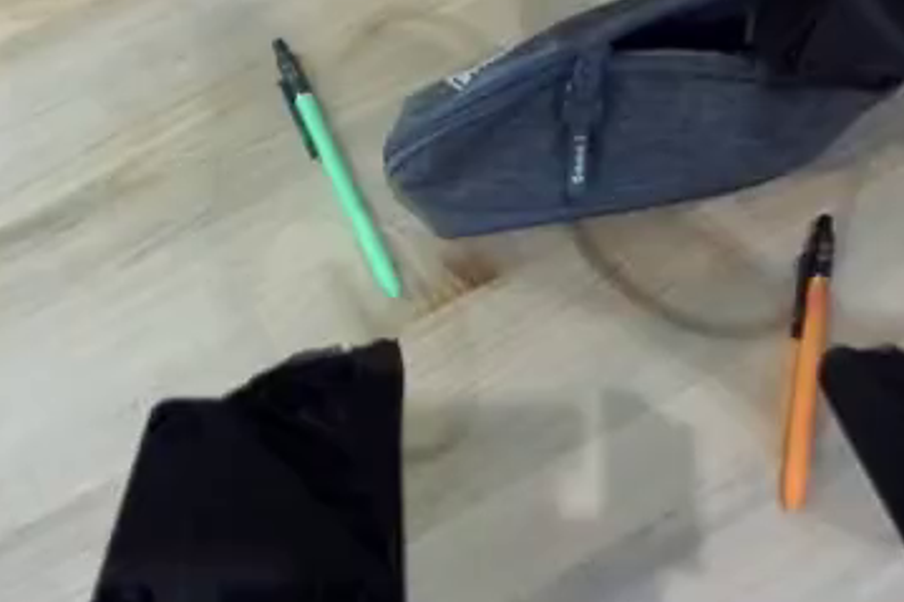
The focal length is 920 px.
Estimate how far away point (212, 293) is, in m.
0.452
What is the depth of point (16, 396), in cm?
43.9
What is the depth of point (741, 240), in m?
0.463
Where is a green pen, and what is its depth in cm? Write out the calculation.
Location: (341, 185)
Endpoints: (273, 41), (393, 296)
Size in pixels = sqrt((393 - 273)^2 + (296 - 41)^2) = 282 px
Actual size ≈ 14.5 cm
Depth = focal length * actual size / size in pixels = 920 * 14.5 / 282 = 47.3 cm
